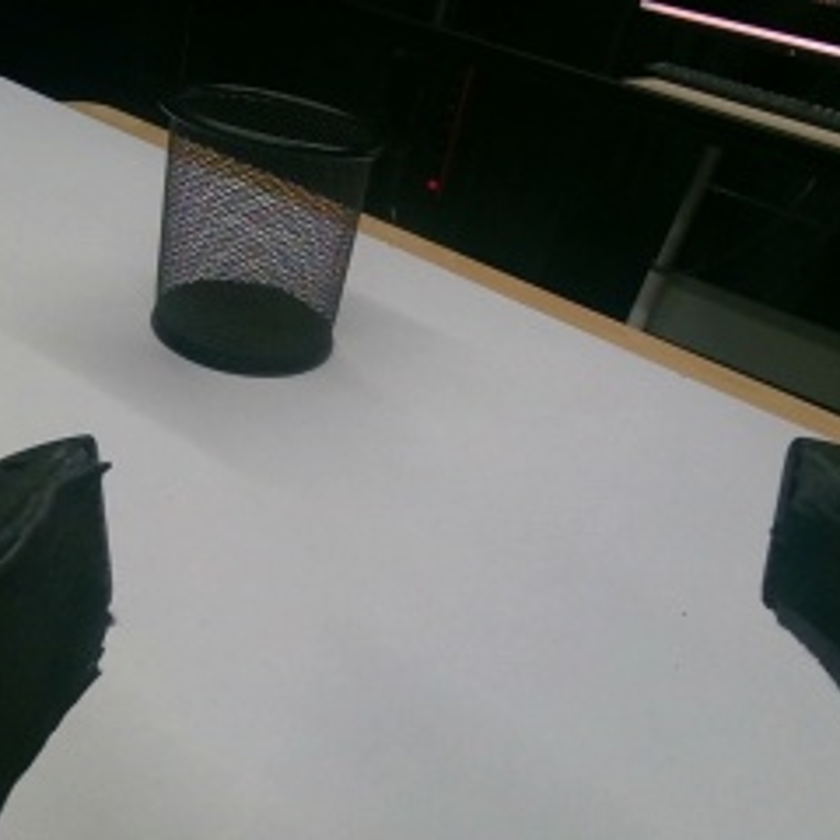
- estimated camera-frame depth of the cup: 288 millimeters.
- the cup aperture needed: 78 millimeters.
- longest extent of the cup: 124 millimeters.
